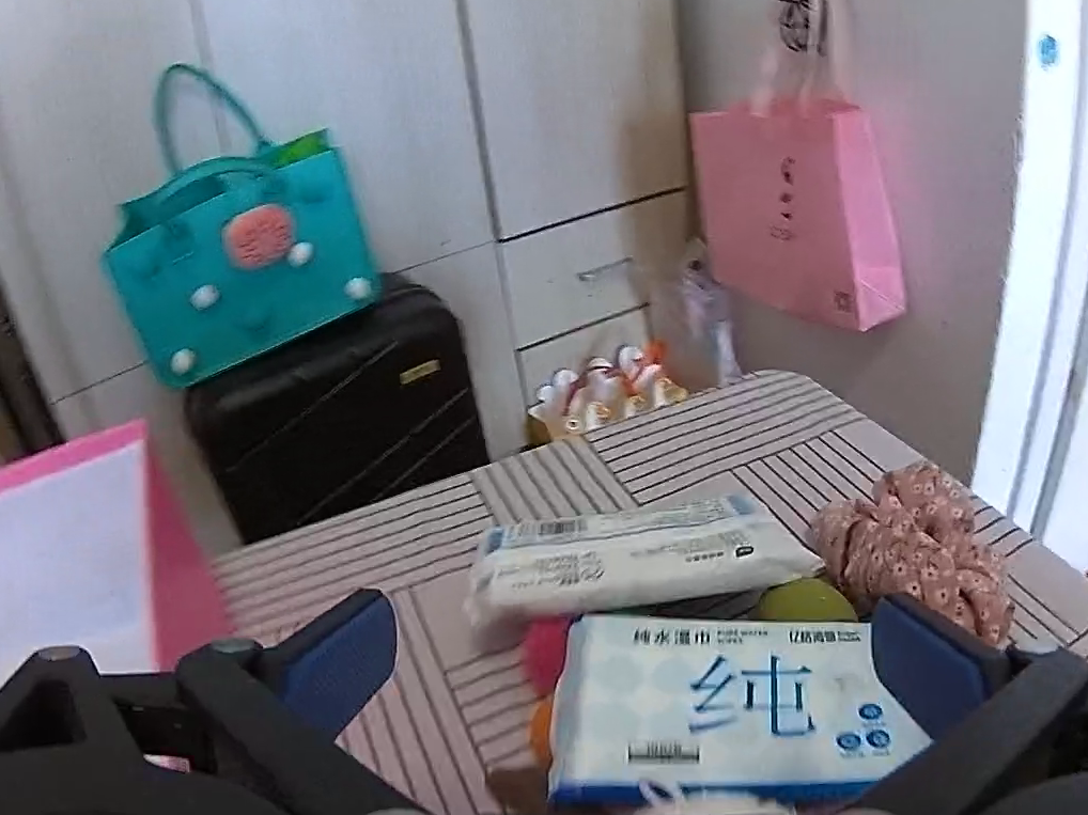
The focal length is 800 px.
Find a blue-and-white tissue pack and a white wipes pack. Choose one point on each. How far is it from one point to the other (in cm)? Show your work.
Blue-and-white tissue pack: pixel (734, 707), depth ≈ 24.0 cm
White wipes pack: pixel (638, 558), depth ≈ 30.2 cm
Gap across the image ≈ 4.9 cm
Depth gap = 30.2 − 24.0 = 6.2 cm
Straight-line distance = √(gap across the image² + depth gap²) = √(4.9² + 6.2²) = 7.9 cm
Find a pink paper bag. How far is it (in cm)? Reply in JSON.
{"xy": [793, 216], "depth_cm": 92.2}
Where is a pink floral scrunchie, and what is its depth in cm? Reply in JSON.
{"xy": [916, 547], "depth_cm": 28.5}
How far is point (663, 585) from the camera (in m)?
0.290
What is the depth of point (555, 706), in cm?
24.8
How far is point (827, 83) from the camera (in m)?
0.856
